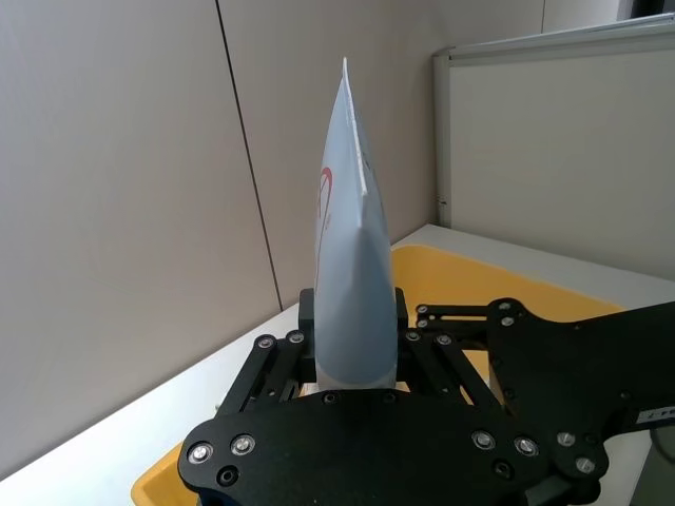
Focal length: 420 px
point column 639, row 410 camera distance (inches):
6
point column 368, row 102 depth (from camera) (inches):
28
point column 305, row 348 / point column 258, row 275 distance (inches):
20
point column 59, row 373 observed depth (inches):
18
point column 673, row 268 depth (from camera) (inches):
27
